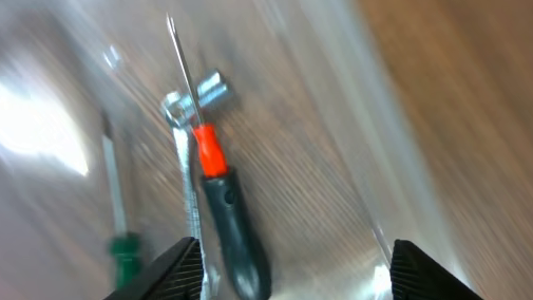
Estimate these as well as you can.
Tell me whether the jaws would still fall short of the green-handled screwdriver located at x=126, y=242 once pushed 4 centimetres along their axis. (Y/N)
Y
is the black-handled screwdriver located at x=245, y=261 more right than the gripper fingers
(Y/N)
N
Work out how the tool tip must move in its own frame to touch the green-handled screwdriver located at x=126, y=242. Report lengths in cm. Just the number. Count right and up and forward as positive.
-9.3, -6.1, 7.0
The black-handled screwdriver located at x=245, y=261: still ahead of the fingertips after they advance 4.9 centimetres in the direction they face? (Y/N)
Y
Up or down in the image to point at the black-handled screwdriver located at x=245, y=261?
down
